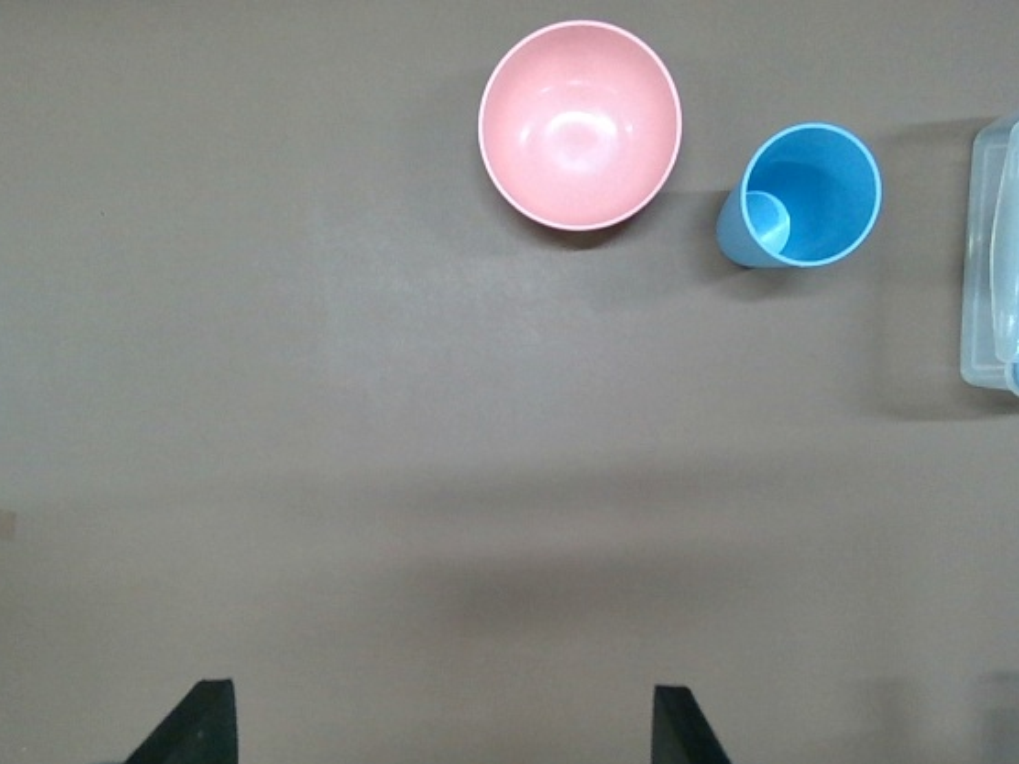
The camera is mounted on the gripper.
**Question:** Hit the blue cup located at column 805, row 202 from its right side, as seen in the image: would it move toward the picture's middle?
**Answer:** yes

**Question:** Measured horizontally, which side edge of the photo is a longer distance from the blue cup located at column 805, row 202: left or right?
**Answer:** left

